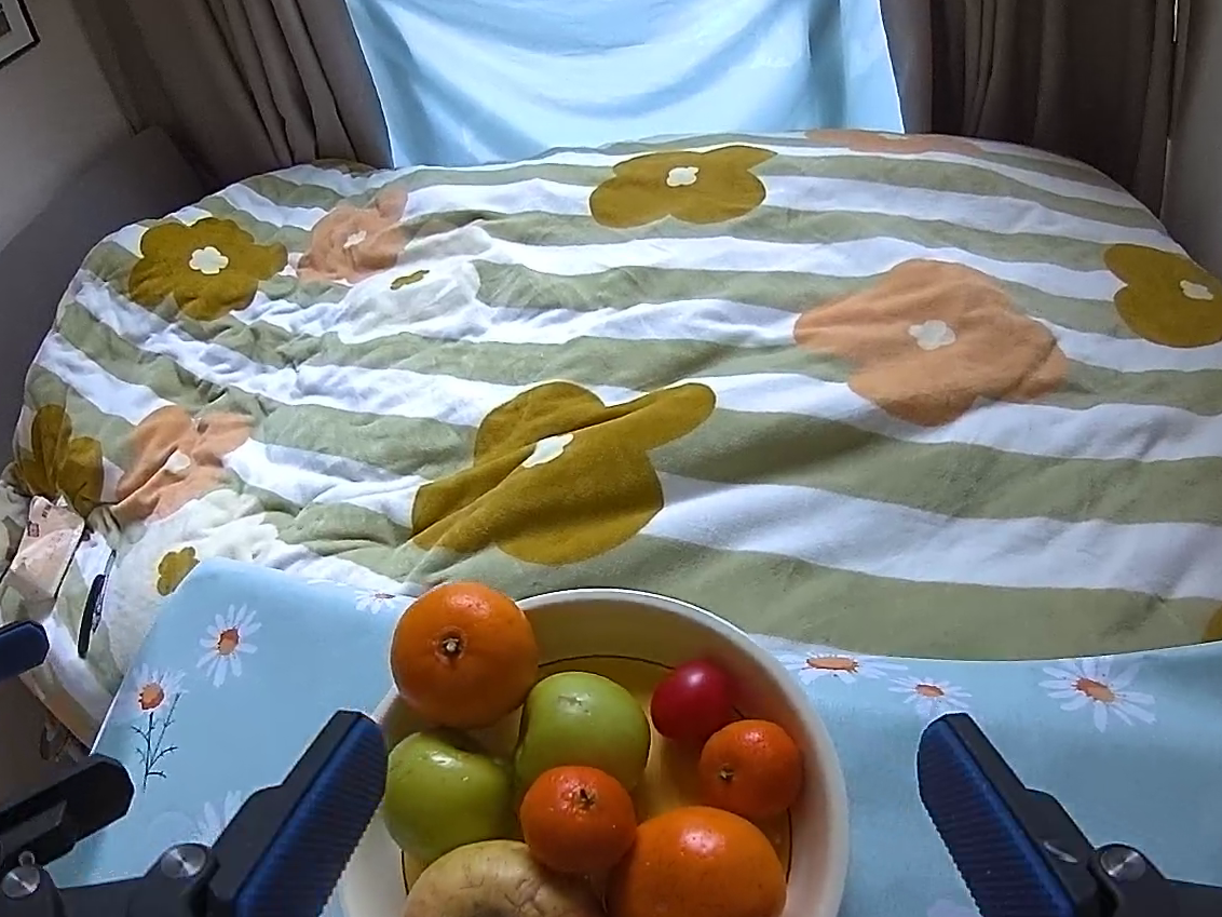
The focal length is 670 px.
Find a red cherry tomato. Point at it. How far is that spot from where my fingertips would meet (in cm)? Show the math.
Where the fingertips would meet: pixel (652, 720), depth ≈ 12.9 cm
Red cherry tomato: pixel (695, 698), depth ≈ 24.7 cm
Forward = object depth - fingertip depth = 24.7 - 12.9 = 11.8 cm
Right of the fingertips ≈ 1.8 cm
Down from the fingertips ≈ 2.5 cm
Total distance = sqrt(forward^2 + right^2 + down^2) = sqrt(11.8^2 + 1.8^2 + 2.5^2) = 12.2 cm
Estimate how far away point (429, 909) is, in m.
0.179
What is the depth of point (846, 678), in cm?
28.3
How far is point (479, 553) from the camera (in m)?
0.577
